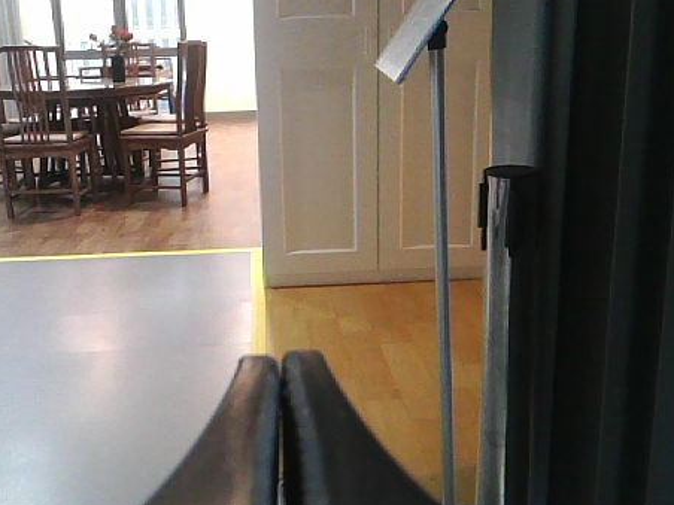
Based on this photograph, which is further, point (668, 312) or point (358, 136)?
point (358, 136)

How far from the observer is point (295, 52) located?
279.8cm

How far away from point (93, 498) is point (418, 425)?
90.8 cm

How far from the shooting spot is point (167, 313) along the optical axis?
290.0 cm

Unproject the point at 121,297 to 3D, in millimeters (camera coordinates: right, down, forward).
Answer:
(-917, 194, 3078)

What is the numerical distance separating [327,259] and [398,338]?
23.97 inches

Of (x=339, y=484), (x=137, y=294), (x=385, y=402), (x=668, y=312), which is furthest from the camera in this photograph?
(x=137, y=294)

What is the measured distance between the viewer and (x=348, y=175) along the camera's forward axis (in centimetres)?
302.8

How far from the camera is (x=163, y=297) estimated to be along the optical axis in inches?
120.92

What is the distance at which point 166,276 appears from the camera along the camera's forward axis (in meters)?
3.32

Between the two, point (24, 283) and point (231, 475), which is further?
point (24, 283)

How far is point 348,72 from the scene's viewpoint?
9.361ft

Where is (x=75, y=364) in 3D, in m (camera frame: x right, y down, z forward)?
(-0.886, 0.381, 2.448)

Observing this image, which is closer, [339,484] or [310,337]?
[339,484]

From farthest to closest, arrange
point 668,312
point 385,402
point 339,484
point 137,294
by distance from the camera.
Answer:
point 137,294 > point 385,402 > point 668,312 > point 339,484

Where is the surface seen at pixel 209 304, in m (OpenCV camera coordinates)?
(-0.523, 0.217, 2.993)

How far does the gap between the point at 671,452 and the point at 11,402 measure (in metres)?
2.18

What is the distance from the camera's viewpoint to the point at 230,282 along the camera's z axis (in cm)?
324.0

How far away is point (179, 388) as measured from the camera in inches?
90.48

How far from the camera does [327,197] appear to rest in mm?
3053

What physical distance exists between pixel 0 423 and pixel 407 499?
2.28 metres

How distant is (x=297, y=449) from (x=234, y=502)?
2.1 cm

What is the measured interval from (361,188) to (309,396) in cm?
295.6
